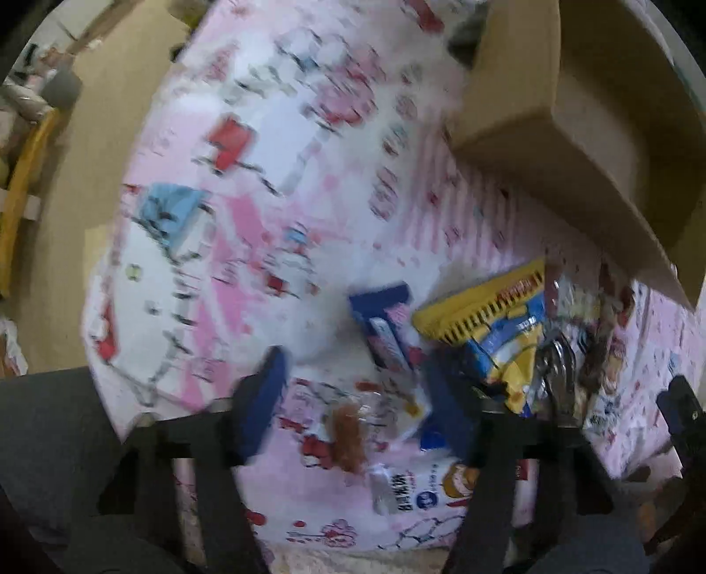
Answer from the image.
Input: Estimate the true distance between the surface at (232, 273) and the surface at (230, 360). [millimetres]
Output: 46 millimetres.
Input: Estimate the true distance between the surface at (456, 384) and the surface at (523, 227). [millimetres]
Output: 130 millimetres.
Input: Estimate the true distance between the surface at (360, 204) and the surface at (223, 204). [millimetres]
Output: 74 millimetres.
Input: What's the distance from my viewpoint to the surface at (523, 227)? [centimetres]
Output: 15.9 centimetres.
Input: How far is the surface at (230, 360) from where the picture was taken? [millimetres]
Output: 131 millimetres.
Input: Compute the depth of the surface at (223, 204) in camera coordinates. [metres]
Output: 0.129 metres.
